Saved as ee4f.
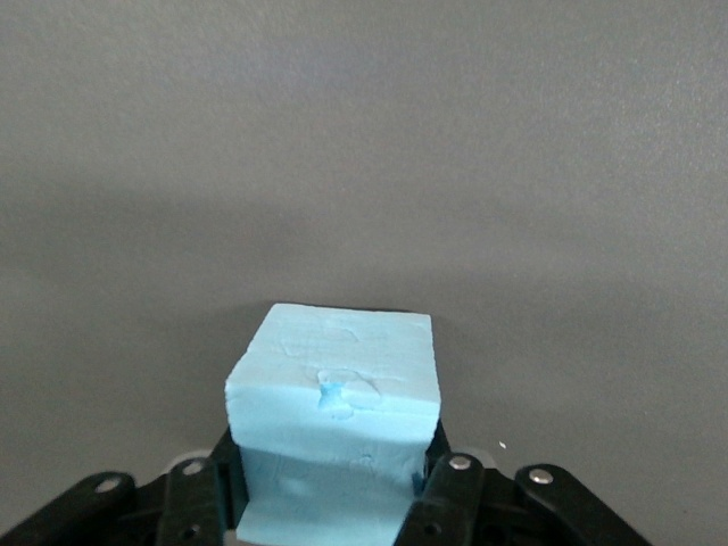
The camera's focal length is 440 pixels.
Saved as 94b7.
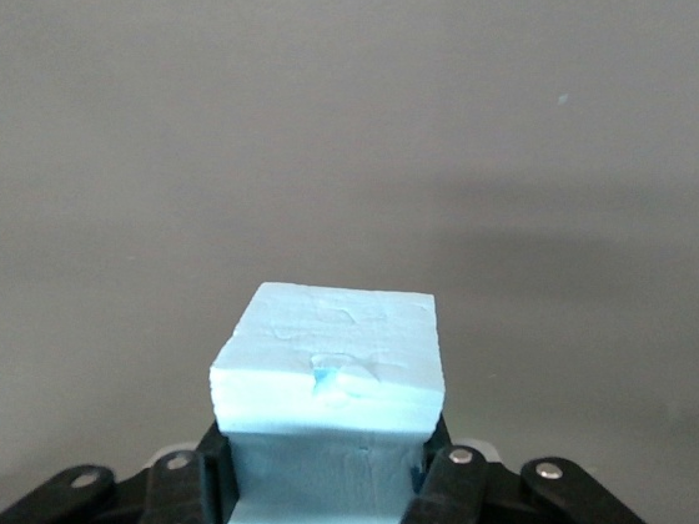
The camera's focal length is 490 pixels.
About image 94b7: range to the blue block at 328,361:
11.6 centimetres
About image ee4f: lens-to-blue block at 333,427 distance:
12.3 centimetres
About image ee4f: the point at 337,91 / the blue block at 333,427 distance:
11.5 centimetres
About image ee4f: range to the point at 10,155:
17.1 centimetres
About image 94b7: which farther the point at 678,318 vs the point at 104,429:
the point at 104,429
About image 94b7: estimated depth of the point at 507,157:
52.9 centimetres
